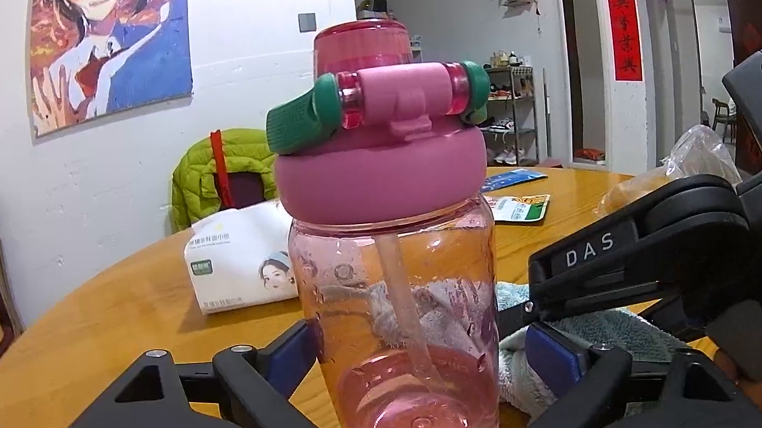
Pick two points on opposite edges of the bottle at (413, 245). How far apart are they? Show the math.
Physical size ≈ 6.2 cm
Endpoints: (289, 249), (493, 243)
Apparent size = √((493 − 289)² + (249 − 243)²) = 204 px
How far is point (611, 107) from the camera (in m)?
2.47
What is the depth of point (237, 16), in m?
1.33
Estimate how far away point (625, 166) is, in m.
2.54
